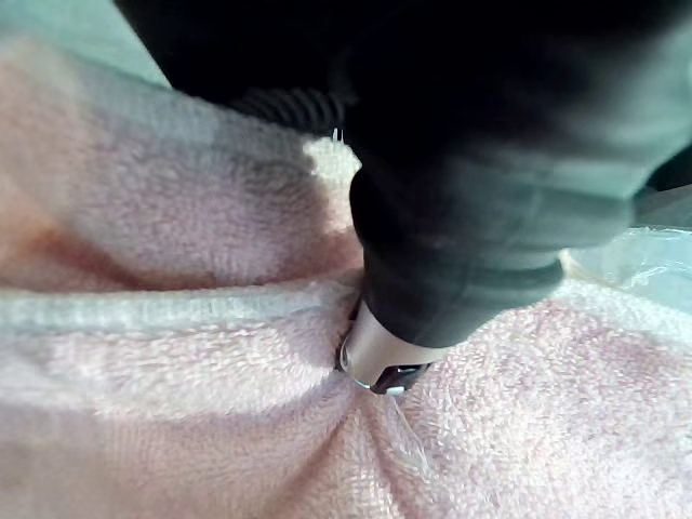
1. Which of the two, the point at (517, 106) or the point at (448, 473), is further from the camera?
The point at (448, 473).
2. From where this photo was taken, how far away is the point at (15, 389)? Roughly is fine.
0.10m.
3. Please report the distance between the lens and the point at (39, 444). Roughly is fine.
0.11m.
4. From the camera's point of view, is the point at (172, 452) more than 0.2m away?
No.
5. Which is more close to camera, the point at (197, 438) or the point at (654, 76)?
The point at (654, 76).
